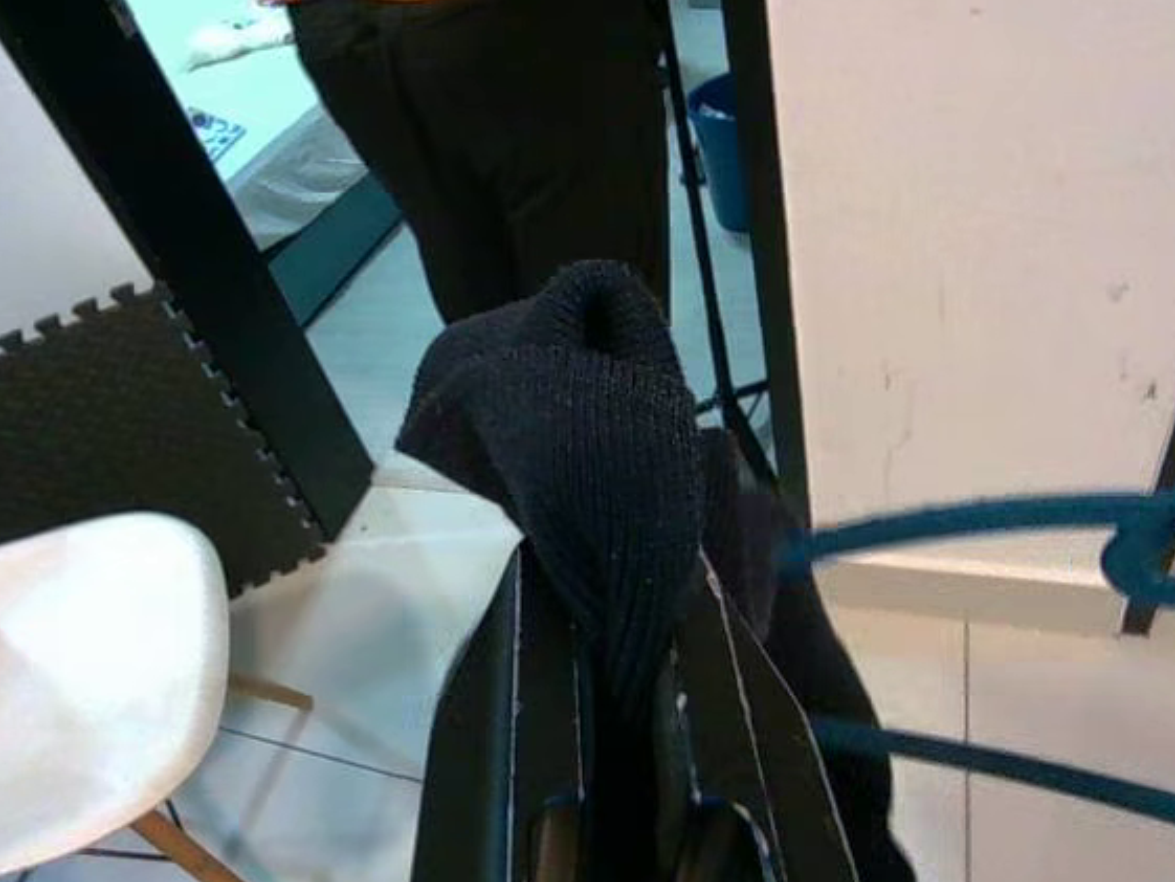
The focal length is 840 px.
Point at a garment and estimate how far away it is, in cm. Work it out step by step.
Position in the image: (482, 170)
Edges: (376, 175), (663, 113)
Apparent size = √((663 - 376)² + (175 - 113)²) = 294 px
Real size ≈ 28.9 cm
Distance = focal length × real size / apparent size = 840 × 28.9 / 294 = 82.6 cm
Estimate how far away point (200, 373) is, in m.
1.091
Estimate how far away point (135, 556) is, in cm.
86.3
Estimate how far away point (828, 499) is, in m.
0.975
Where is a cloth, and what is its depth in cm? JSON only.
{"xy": [551, 405], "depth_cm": 8.0}
